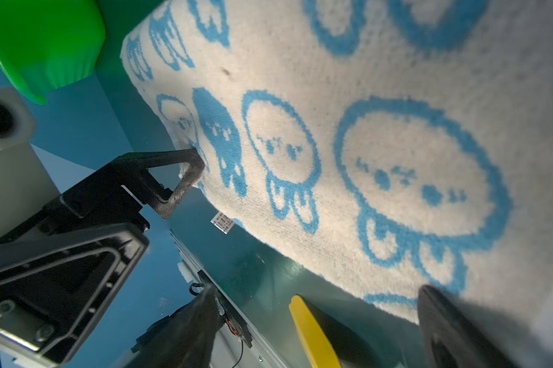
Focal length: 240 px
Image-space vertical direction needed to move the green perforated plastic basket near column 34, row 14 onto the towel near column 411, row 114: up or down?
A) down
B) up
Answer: A)
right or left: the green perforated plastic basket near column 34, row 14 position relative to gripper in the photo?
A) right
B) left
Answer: B)
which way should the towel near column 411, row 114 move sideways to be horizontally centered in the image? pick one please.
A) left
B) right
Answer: A)
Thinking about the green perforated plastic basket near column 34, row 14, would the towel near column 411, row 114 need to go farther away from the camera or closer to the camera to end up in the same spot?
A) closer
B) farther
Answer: B)
